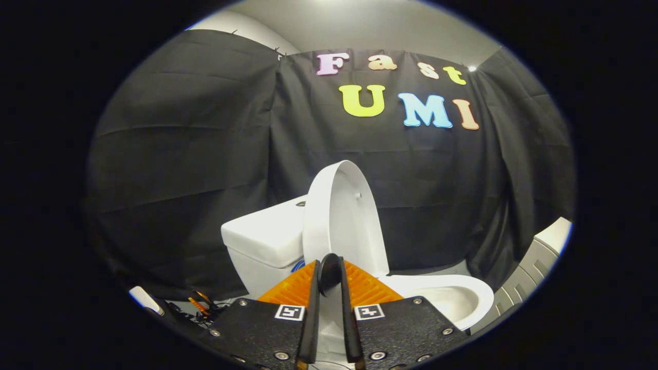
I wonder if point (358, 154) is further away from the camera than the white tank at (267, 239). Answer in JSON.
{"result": true}

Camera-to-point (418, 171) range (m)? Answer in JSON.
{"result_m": 0.930}

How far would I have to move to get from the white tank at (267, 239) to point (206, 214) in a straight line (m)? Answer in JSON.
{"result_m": 0.728}

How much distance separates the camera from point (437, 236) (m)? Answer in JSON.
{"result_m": 0.943}

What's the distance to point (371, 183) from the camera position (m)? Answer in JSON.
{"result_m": 0.964}

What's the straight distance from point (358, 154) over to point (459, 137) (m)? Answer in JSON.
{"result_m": 0.735}

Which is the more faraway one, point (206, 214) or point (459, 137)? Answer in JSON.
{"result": "point (459, 137)"}

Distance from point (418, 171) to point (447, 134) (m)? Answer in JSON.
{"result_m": 0.386}

